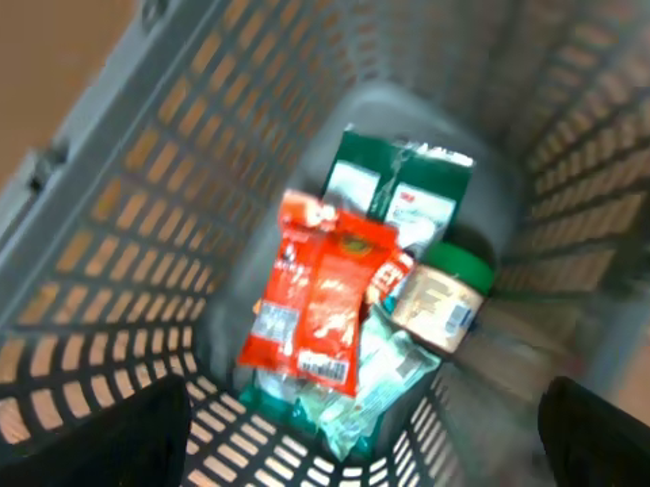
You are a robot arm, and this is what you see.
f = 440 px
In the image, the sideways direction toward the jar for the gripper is right.
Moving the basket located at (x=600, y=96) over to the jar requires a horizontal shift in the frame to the left.
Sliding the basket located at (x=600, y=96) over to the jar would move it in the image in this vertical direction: down.
